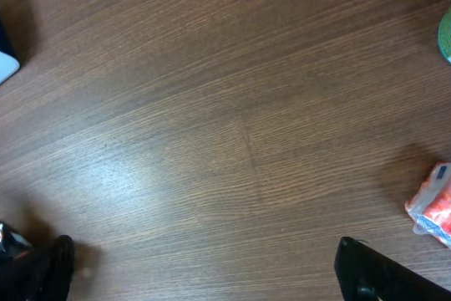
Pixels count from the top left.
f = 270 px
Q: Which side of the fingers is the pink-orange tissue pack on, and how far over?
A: right: 17.8 centimetres
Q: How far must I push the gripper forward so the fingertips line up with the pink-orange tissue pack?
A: roughly 9.6 centimetres
